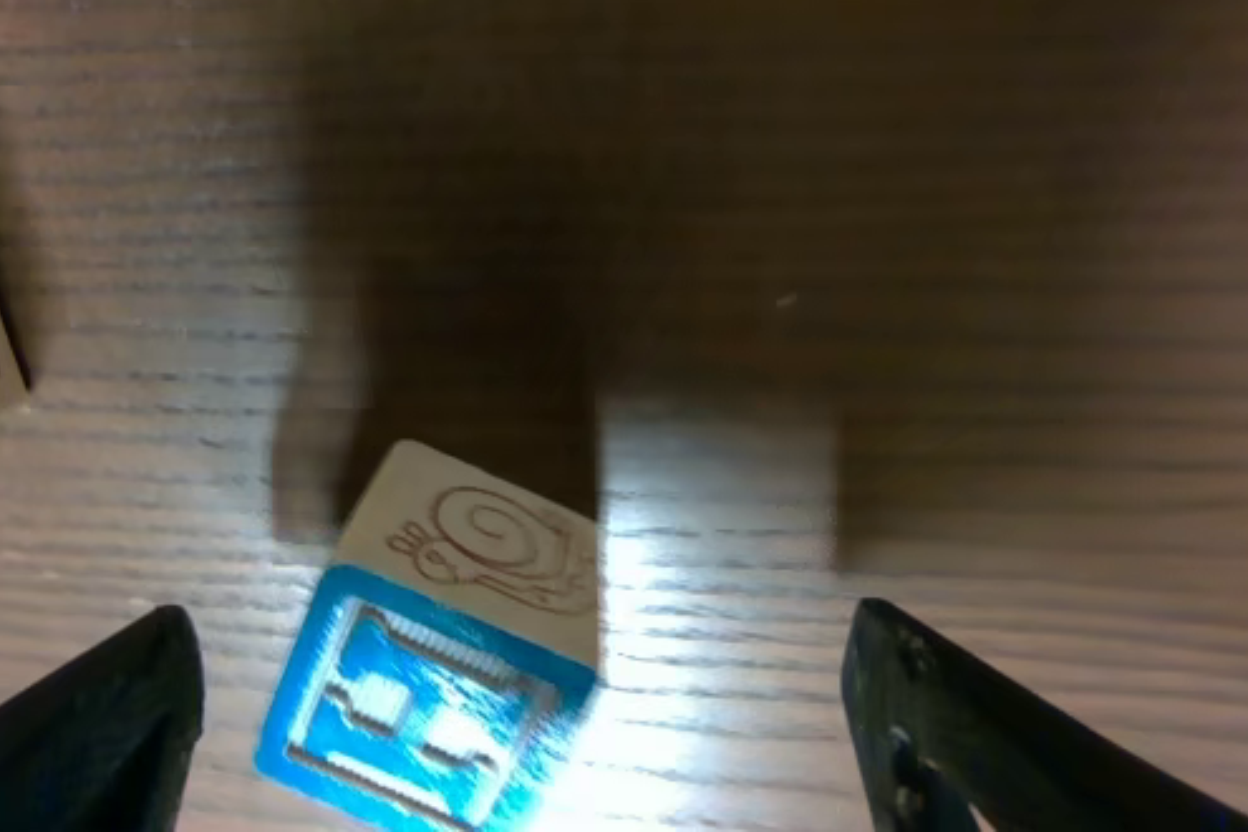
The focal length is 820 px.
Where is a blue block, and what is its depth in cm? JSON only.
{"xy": [422, 722], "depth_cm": 8.3}
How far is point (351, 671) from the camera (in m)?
0.082
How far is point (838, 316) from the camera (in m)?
0.097
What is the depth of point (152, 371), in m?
0.109
